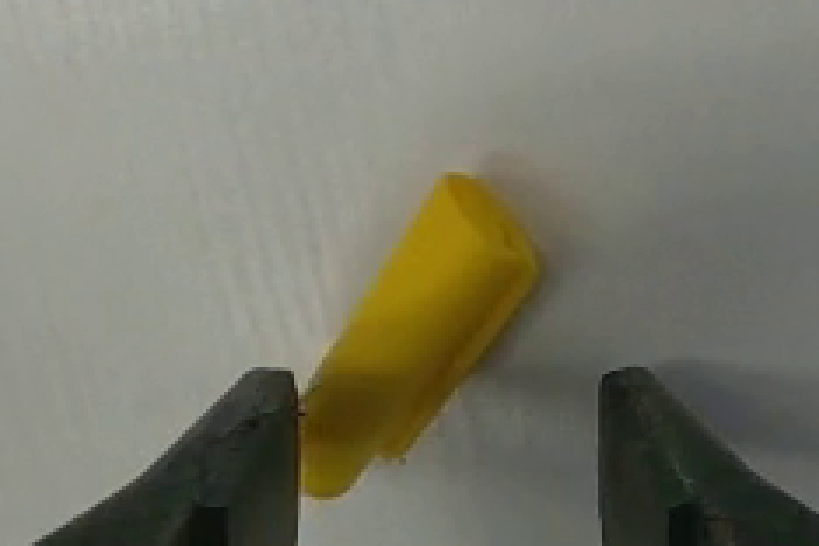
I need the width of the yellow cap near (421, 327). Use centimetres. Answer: 1.4 centimetres
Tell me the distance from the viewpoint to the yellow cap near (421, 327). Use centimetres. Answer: 14.6 centimetres
